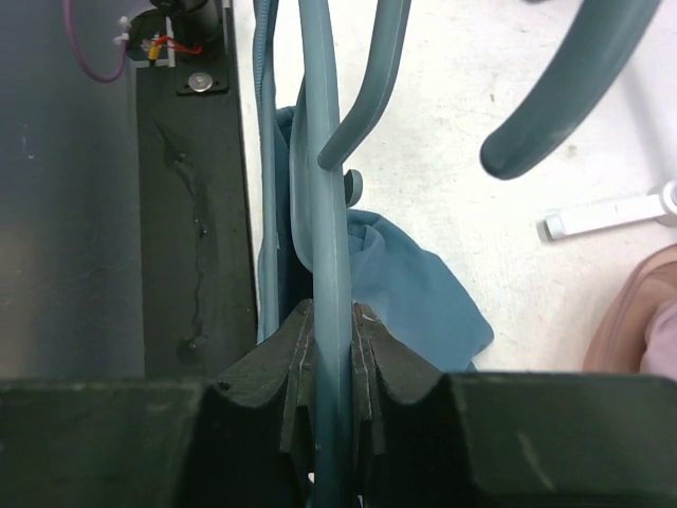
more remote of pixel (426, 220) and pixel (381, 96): pixel (426, 220)
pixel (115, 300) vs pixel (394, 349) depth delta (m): 0.40
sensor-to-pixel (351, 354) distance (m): 0.10
